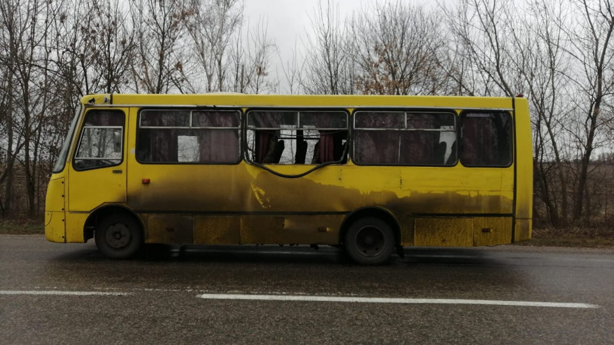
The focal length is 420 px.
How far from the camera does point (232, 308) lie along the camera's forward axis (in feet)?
15.1

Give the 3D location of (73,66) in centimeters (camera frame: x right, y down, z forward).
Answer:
(-758, -346, 1381)

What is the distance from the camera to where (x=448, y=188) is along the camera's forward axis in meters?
6.83

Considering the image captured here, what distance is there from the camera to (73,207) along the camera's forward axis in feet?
22.9

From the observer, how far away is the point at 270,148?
22.7ft

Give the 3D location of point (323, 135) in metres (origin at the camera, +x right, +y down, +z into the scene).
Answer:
(0.28, -0.61, 6.93)

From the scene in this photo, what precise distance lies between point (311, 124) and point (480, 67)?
9.36 meters

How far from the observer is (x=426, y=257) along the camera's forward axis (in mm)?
7871

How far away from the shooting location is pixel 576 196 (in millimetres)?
13148

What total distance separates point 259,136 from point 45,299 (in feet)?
12.0

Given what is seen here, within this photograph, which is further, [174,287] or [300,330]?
[174,287]

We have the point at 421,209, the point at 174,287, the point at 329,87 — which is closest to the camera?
the point at 174,287

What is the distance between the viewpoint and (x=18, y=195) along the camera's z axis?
15344mm

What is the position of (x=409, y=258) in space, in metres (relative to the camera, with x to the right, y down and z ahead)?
(1.85, 1.56, 7.70)

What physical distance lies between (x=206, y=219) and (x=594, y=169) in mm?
11994

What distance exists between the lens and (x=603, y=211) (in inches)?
511

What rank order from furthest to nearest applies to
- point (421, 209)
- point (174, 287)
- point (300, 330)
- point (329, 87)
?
point (329, 87)
point (421, 209)
point (174, 287)
point (300, 330)

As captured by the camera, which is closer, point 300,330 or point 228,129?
point 300,330

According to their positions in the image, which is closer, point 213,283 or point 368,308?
point 368,308

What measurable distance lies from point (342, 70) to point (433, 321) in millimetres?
13342

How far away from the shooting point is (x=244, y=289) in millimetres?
5402

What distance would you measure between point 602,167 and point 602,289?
8.96 metres

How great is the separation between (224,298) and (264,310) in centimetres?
67
